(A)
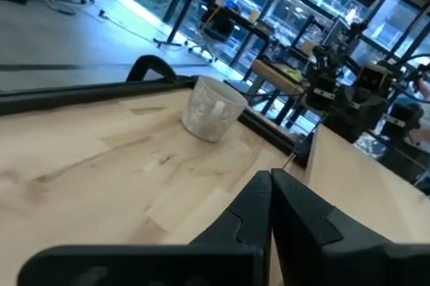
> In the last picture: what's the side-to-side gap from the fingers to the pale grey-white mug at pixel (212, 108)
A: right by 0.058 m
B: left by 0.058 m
B: left by 0.058 m
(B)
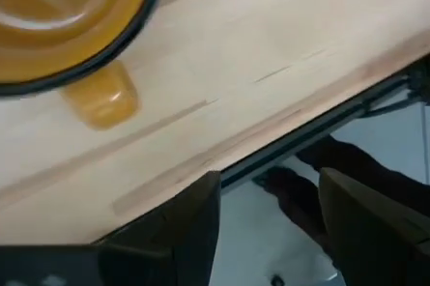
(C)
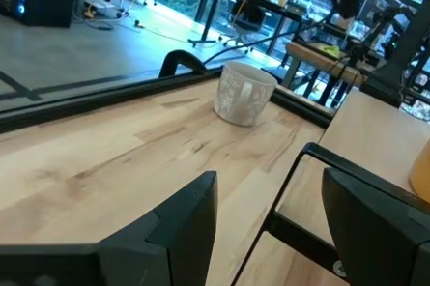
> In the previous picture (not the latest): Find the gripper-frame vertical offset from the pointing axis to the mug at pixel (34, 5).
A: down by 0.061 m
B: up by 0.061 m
B: up by 0.061 m
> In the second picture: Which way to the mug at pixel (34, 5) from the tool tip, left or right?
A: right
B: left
B: left
